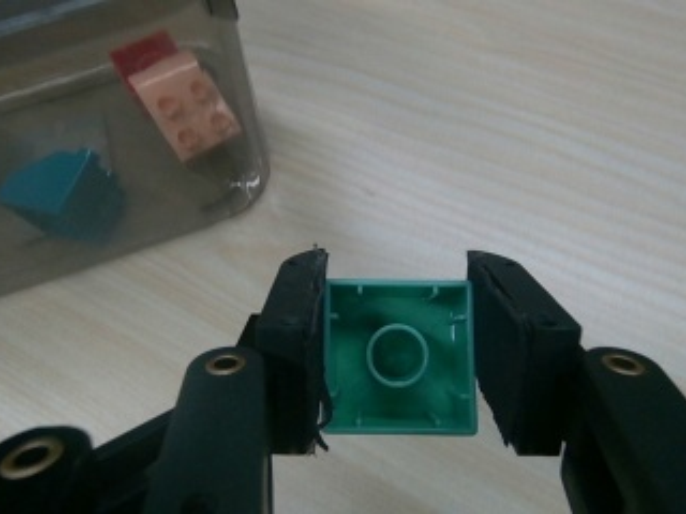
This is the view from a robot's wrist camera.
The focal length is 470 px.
the peach brick at <191, 101> vs the green brick at <397, 358> nearer:
the green brick
point <170, 116> vs point <281, 348> nearer:
point <281, 348>
point <586, 268> vs point <552, 129> nearer:
point <586, 268>
point <155, 309> vs point <397, 46> nearer:
point <155, 309>
measured distance the peach brick at <191, 101> to point <552, 129>:
17.6 centimeters
sensor-to-point <496, 183> distance:
22.2 centimeters
measured distance point <586, 268> to the green brick at <397, 358>:
14.6 centimeters
true distance point <281, 348> to point <155, 309>:
15.6 centimeters
